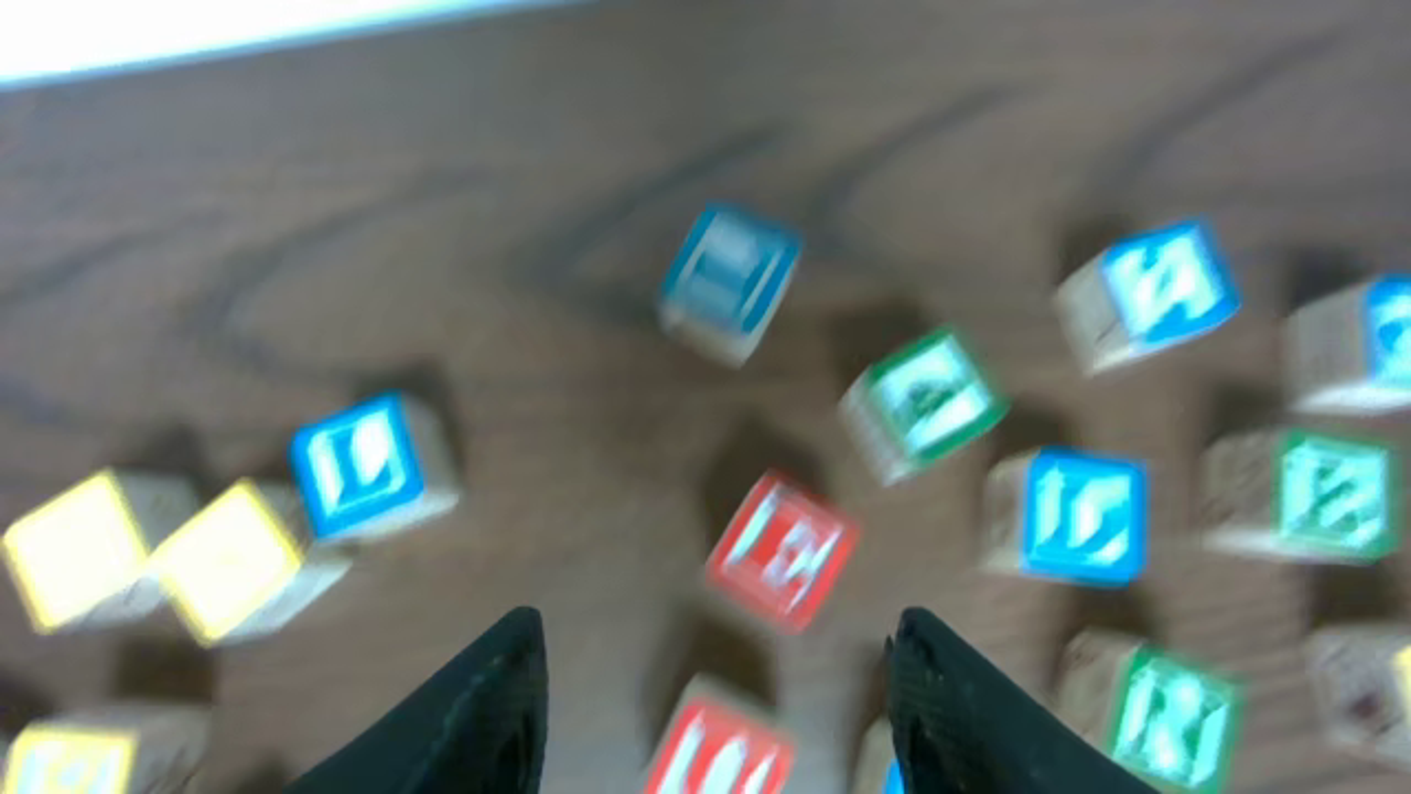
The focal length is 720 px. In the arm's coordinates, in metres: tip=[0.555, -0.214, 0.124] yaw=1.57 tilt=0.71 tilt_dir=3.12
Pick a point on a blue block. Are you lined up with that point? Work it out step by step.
Blue block: at (1085, 488)
Spot straight below the gripper: (696, 613)
Gap right in the image ≈ 0.104 m
Gap up in the image ≈ 0.034 m
Image right, in the arm's axes = (cos(yaw), sin(yaw)) = (cos(1.57), sin(1.57)) = (0.001, 1.000)
Image up, in the arm's axes = (-sin(yaw), cos(yaw)) = (-1.000, 0.001)
Move = gap right × image right + gap up × image up = 0.104 × (0.001, 1.000) + 0.034 × (-1.000, 0.001) = (-0.034, 0.104) m
New position = tip + move = (0.555, -0.214) + (-0.034, 0.104) = (0.521, -0.110) m
Length of the move = √((-0.034)² + 0.104²) = 0.109 m
Lined up (within 0.02 m)? 0.109 ≥ 0.02, so no
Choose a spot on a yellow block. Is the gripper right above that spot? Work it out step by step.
Yellow block: at (76, 548)
Spot straight below the gripper: (696, 613)
Gap right in the image ≈ -0.165 m
Gap up in the image ≈ 0.015 m
Image right, in the arm's axes = (cos(yaw), sin(yaw)) = (cos(1.57), sin(1.57)) = (0.001, 1.000)
Image up, in the arm's axes = (-sin(yaw), cos(yaw)) = (-1.000, 0.001)
Move = gap right × image right + gap up × image up = -0.165 × (0.001, 1.000) + 0.015 × (-1.000, 0.001) = (-0.015, -0.165) m
New position = tip + move = (0.555, -0.214) + (-0.015, -0.165) = (0.540, -0.379) m
Length of the move = √((-0.015)² + (-0.165)²) = 0.166 m
Lined up (within 0.02 m)? 0.166 ≥ 0.02, so no
